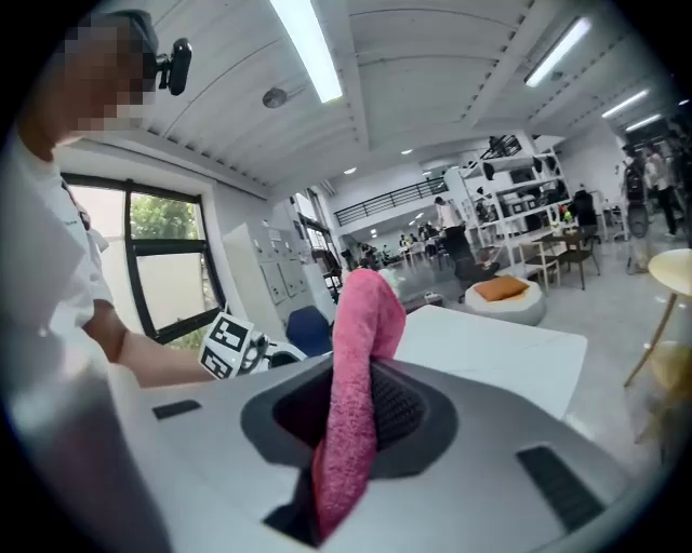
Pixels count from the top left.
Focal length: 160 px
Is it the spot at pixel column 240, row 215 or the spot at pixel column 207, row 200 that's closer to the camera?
the spot at pixel column 207, row 200
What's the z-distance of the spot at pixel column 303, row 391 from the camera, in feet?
about 0.2 feet
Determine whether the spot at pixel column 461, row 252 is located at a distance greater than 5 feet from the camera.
yes
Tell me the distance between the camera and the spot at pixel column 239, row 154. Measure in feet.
about 5.2 feet
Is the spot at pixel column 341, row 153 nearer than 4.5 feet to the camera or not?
no
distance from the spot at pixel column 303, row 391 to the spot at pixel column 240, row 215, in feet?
about 8.4 feet
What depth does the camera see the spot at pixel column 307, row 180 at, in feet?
about 8.3 feet
